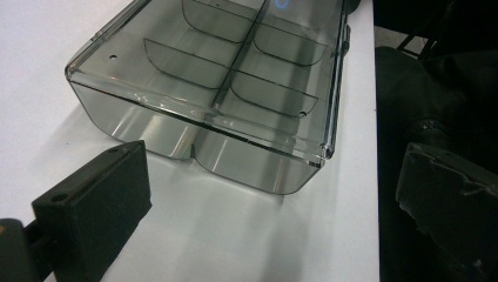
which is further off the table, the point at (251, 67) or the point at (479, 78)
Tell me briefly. The one that's higher is the point at (479, 78).
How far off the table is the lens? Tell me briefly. The camera is 13.9 cm above the table.
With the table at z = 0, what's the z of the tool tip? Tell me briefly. The tool tip's height over the table is 4.3 cm.
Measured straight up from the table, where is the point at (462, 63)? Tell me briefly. Relative to the table, the height of the point at (462, 63) is 1.7 cm.
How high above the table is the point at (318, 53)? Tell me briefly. Measured up from the table, the point at (318, 53) is at 1.9 cm.
